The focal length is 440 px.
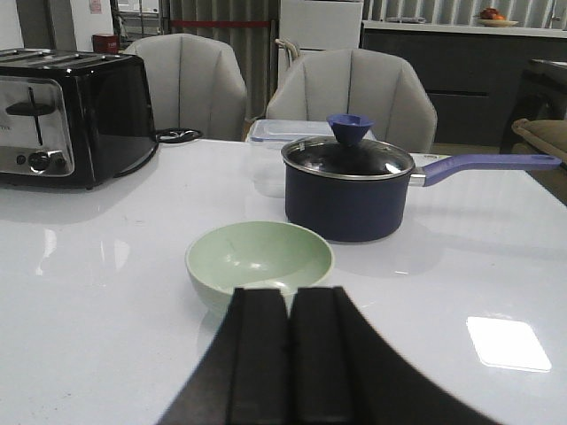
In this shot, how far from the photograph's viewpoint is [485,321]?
0.42 meters

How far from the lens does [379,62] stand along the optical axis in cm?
137.7

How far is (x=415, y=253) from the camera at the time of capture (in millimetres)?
533

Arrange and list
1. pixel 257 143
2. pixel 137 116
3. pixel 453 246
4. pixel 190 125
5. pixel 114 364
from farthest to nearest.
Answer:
pixel 190 125, pixel 137 116, pixel 257 143, pixel 453 246, pixel 114 364

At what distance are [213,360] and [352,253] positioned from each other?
0.46m

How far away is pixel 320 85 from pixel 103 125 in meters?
0.88

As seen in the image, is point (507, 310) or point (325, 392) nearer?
point (325, 392)

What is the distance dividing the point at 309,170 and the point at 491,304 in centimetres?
24.1

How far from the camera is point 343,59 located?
55.49 inches

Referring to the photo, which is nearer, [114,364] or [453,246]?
[114,364]

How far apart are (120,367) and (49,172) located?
0.40m

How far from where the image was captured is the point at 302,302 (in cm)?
10.9

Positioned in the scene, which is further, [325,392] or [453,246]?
[453,246]

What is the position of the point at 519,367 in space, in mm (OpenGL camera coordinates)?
(199, -137, -367)

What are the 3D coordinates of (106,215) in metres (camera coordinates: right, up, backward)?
(-0.234, -0.018, -0.590)

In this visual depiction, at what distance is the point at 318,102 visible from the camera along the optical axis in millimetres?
1400

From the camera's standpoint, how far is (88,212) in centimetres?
59.9

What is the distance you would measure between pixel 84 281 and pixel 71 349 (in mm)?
102

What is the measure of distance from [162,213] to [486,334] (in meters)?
0.42

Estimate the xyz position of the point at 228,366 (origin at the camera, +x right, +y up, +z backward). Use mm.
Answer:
(-10, -32, -84)

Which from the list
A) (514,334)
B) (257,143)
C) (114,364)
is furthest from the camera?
(257,143)

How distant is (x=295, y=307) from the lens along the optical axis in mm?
107

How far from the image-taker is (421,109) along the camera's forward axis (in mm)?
1285
